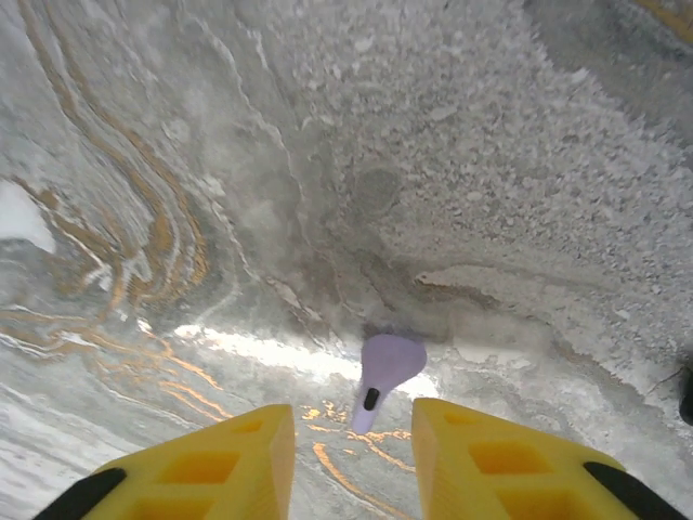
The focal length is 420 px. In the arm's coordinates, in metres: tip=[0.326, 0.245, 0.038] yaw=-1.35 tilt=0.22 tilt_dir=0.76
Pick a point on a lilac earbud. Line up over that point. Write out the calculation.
Lilac earbud: pixel (389, 363)
Where the gripper would land: (359, 384)
Offset right in the picture ≈ 0.008 m
Offset up in the picture ≈ 0.004 m
Picture right, in the arm's axes = (cos(yaw), sin(yaw)) = (cos(-1.35), sin(-1.35)) = (0.219, -0.976)
Picture up, in the arm's axes = (-sin(yaw), cos(yaw)) = (0.976, 0.219)
Move = offset right · picture right + offset up · picture up = 0.008 · (0.219, -0.976) + 0.004 · (0.976, 0.219) = (0.006, -0.007) m
New position = tip + move = (0.326, 0.245) + (0.006, -0.007) = (0.332, 0.238) m
Length of the move = √(0.006² + (-0.007)²) = 0.009 m
Already lined up (within 0.02 m)? 0.009 < 0.02, so yes
